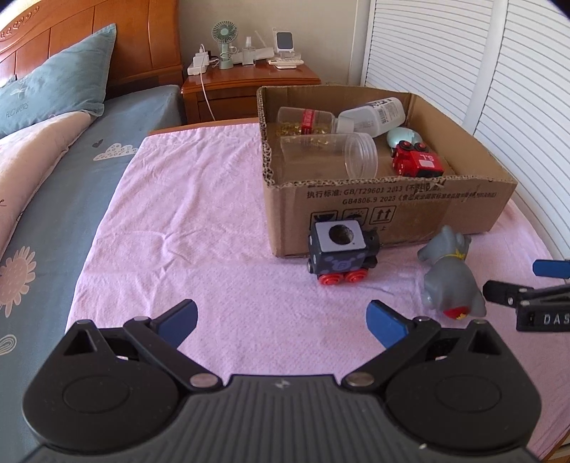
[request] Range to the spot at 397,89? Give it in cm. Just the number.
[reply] 85.7
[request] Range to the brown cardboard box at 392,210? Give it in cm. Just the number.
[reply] 19.0
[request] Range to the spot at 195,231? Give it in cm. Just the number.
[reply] 24.0
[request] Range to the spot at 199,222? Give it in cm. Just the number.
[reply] 24.7
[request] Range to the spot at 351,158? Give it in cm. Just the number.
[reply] 23.3
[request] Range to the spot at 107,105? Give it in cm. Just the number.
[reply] 73.8
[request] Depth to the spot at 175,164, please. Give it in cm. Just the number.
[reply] 31.6
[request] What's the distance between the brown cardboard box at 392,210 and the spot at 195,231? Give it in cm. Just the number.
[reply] 17.3
